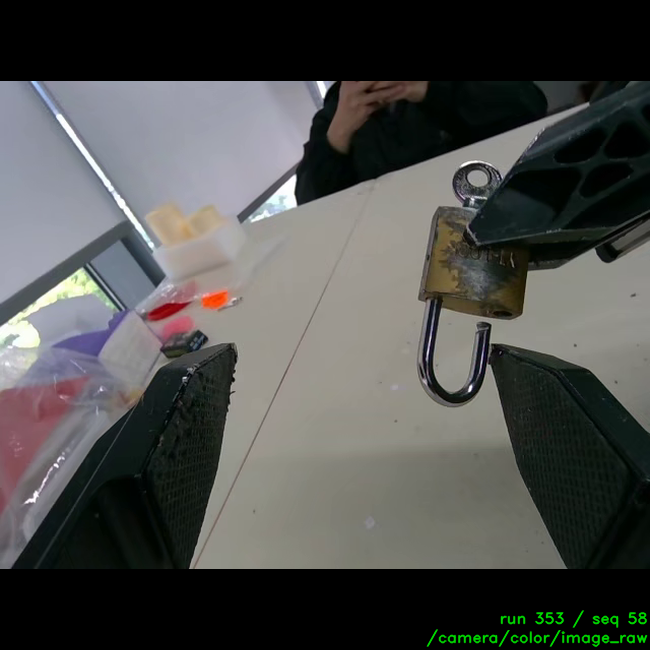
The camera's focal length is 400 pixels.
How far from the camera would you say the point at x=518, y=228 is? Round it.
roughly 9 centimetres
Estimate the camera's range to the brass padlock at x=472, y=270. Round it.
roughly 10 centimetres
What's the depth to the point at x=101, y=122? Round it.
roughly 85 centimetres
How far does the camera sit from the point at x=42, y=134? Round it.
roughly 77 centimetres
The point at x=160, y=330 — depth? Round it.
roughly 49 centimetres
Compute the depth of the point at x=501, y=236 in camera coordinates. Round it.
roughly 9 centimetres
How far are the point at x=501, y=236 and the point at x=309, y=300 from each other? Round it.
roughly 32 centimetres
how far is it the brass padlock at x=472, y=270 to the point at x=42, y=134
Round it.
roughly 96 centimetres
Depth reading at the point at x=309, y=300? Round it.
roughly 41 centimetres
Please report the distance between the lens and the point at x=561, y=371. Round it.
roughly 8 centimetres
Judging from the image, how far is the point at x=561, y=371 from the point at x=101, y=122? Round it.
roughly 104 centimetres
